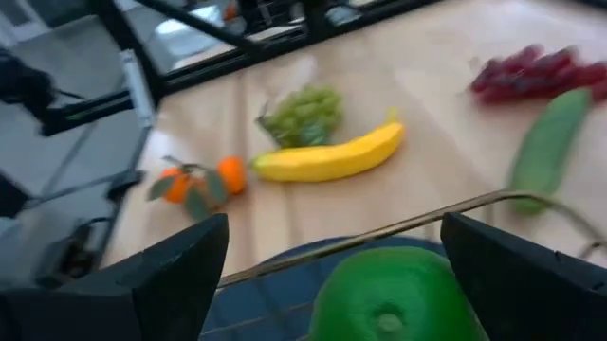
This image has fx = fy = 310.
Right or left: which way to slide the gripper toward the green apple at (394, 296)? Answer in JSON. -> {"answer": "right"}
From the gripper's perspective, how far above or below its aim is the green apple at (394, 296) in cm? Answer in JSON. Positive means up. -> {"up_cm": -1.2}
